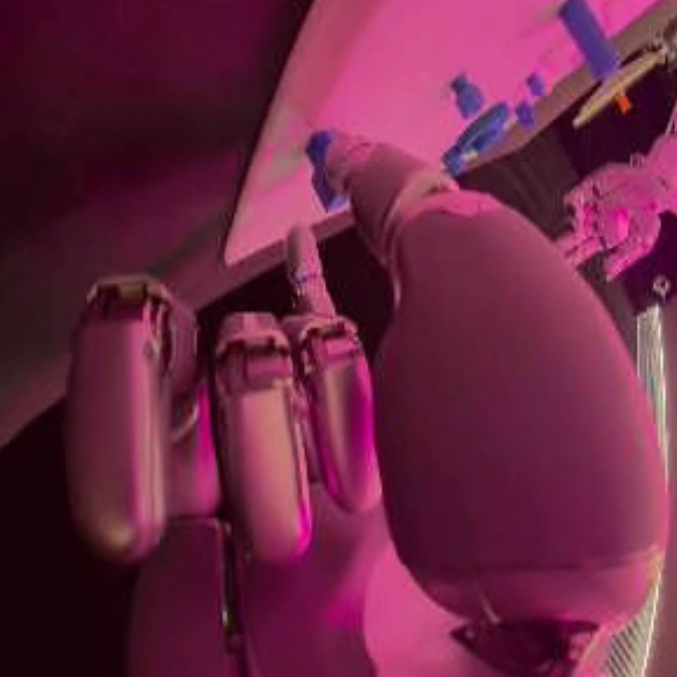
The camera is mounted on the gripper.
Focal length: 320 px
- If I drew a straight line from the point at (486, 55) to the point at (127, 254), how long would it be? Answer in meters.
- 0.175 m
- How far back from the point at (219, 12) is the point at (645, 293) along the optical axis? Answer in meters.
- 1.942 m
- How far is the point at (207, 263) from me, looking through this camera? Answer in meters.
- 0.188 m
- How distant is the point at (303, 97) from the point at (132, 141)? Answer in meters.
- 0.053 m
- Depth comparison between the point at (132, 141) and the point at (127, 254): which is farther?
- The point at (127, 254)
